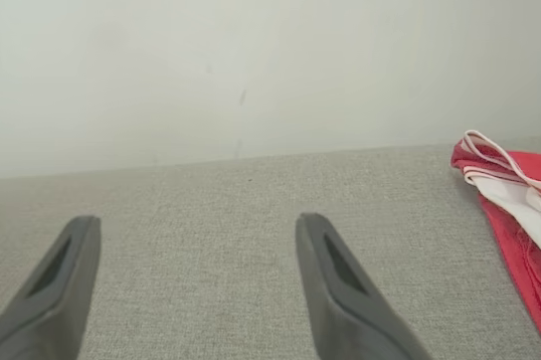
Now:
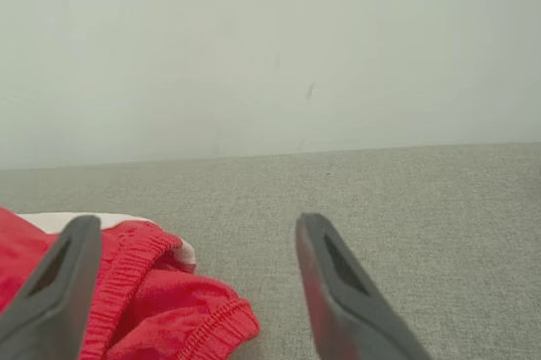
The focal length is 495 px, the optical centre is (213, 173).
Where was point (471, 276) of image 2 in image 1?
[373, 277]
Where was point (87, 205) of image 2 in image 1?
[7, 219]
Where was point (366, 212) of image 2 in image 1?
[281, 217]
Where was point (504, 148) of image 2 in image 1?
[418, 150]
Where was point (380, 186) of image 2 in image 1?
[297, 191]
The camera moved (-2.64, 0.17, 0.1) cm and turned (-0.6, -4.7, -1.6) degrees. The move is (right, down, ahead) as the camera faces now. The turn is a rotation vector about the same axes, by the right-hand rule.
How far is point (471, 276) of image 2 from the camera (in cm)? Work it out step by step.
Same point in image 1: (373, 277)
Lens distortion: small
With the camera's turn undone = (373, 277) rotated by (0.6, 4.7, 1.6) degrees = (416, 280)
Parallax in x = 416 - 471 = -55 px
Pixels from centre = 416 - 213 = 203 px
Depth = (focal length * move right - pixels from centre * move ahead) / parallax = (495 * (-2.64) - 203 * 0.1) / (-55) = (-1306.8 - 20.3) / (-55) = -1327.1 / (-55) = 24.1 cm
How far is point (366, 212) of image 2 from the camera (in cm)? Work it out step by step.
Same point in image 1: (281, 217)
Lens distortion: small
With the camera's turn undone = (281, 217) rotated by (0.6, 4.7, 1.6) degrees = (322, 215)
Parallax in x = 322 - 366 = -44 px
Pixels from centre = 322 - 213 = 109 px
Depth = (focal length * move right - pixels from centre * move ahead) / parallax = (495 * (-2.64) - 109 * 0.1) / (-44) = (-1306.8 - 10.9) / (-44) = -1317.7 / (-44) = 29.9 cm
